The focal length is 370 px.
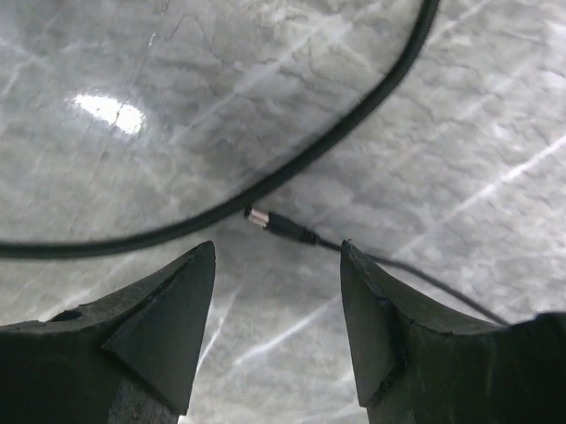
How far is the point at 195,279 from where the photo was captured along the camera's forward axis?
0.121 meters

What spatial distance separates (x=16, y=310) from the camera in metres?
0.160

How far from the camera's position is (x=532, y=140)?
15.9 cm

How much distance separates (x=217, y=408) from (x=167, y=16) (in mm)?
193

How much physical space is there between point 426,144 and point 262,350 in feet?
0.420

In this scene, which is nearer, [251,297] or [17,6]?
[17,6]

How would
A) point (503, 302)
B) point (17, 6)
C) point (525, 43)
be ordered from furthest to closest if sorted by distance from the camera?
point (503, 302), point (525, 43), point (17, 6)

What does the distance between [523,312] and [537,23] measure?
151 millimetres

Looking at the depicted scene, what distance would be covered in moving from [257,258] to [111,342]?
3.98 inches

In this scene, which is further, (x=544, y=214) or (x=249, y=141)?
(x=544, y=214)

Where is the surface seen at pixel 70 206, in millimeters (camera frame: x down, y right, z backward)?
(-2, -84, -144)

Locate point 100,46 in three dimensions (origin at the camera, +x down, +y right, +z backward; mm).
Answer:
(-56, -62, -123)

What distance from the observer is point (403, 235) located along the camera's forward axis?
0.171 meters

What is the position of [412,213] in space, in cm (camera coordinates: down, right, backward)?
(0.1, 6.0, -16.6)

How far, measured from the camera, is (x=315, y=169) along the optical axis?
151mm

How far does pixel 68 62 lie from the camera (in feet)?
0.404

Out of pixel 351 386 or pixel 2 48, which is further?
pixel 351 386

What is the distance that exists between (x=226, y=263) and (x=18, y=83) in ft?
0.333

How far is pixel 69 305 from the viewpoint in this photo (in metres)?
0.163

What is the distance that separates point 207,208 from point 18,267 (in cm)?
8.2

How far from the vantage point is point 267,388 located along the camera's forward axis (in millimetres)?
201

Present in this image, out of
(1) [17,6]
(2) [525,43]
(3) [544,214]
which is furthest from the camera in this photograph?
(3) [544,214]

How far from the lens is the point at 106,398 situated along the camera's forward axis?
0.222ft
